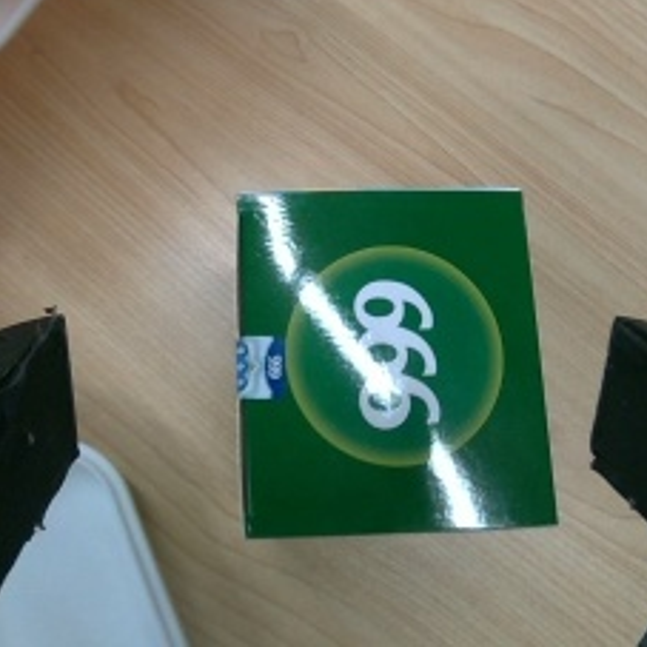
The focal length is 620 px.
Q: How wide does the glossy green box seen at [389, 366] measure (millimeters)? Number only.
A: 75
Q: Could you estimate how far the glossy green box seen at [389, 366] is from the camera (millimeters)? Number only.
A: 153
